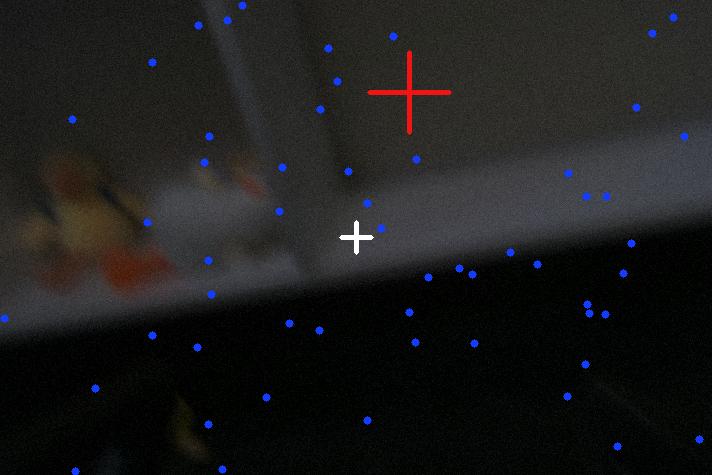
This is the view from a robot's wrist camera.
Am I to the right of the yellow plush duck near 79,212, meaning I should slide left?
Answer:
Yes
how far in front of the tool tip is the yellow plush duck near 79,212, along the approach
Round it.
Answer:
About 30 centimetres
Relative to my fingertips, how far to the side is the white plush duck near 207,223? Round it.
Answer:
14 centimetres to the left
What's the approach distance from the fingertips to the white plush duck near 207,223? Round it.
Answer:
About 23 centimetres
